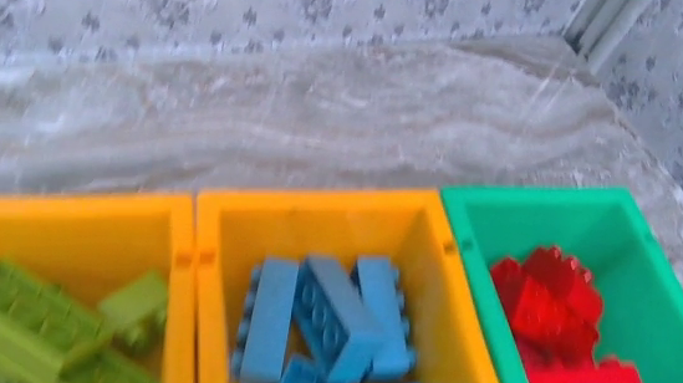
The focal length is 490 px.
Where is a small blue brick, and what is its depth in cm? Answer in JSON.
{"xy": [302, 382], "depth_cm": 23.9}
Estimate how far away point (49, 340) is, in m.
0.197
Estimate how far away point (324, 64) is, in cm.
40.3
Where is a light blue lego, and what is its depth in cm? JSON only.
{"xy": [258, 358], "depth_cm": 23.1}
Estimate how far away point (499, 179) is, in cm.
37.6
